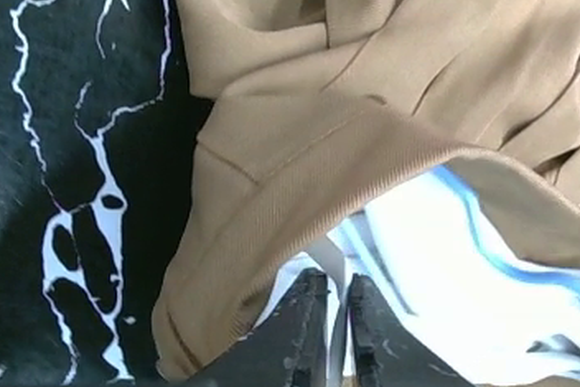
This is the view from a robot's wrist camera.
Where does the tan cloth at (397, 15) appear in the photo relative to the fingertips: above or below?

above

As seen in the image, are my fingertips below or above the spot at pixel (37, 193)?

below

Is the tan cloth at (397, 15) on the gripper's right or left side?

right

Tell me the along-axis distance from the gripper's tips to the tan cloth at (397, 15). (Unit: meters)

0.108 meters

